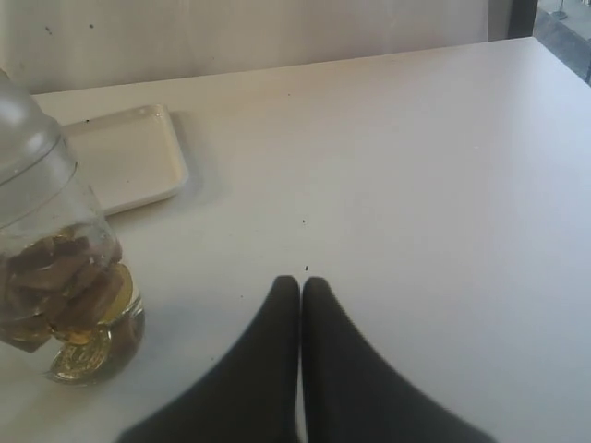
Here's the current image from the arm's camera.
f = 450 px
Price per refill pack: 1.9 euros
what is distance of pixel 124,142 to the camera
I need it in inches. 21.2
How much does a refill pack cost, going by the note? 1.9 euros
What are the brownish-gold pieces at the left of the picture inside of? They are inside a clear, see-through container.
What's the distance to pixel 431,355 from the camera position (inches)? 10.6
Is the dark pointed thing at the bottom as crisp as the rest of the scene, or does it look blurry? It looks blurry and out of focus compared with the tabletop.
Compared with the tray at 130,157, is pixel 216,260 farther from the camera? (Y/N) N.
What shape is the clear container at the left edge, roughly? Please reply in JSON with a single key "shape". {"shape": "cylindrical"}
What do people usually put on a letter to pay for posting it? A postage stamp
